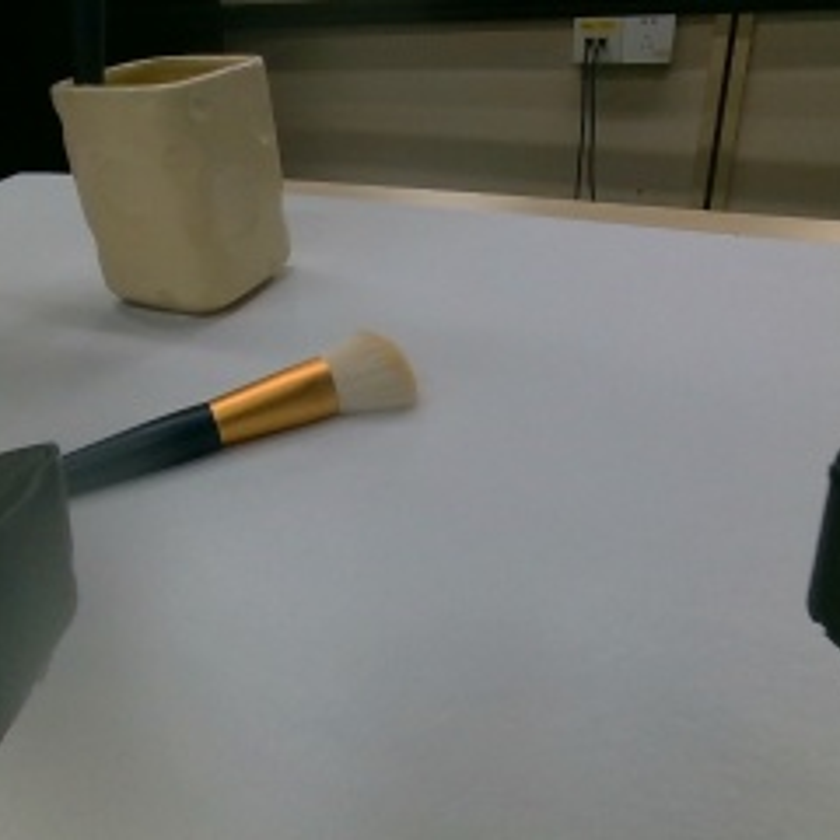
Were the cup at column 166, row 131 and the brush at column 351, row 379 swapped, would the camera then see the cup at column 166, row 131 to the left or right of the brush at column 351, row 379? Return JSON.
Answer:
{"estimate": "right"}
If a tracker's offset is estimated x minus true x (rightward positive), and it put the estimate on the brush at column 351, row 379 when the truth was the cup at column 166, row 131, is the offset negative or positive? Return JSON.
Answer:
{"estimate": "positive"}
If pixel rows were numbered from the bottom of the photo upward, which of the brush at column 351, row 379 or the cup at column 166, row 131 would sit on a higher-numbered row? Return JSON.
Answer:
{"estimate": "the cup"}
